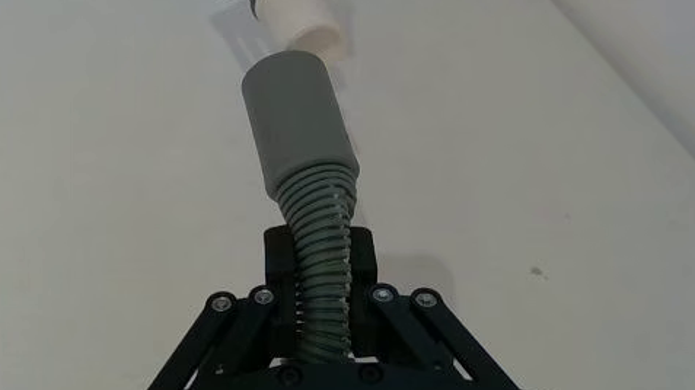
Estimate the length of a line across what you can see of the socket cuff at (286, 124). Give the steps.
Actual size ≈ 2.7 cm
Edge pixels: (253, 134), (339, 109)
Size in pixels = √((339 - 253)² + (134 - 109)²) = 90 px
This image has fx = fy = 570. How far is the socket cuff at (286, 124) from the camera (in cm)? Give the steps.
Distance from the camera = focal length · actual size / size in pixels = 570 · 2.7 / 90 = 17.1 cm
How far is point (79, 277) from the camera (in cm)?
27.4
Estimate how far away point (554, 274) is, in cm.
32.9
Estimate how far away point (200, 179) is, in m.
0.317
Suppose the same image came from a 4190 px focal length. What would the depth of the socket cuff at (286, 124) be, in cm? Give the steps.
Distance from the camera = focal length · actual size / size in pixels = 4190 · 2.7 / 90 = 125.7 cm
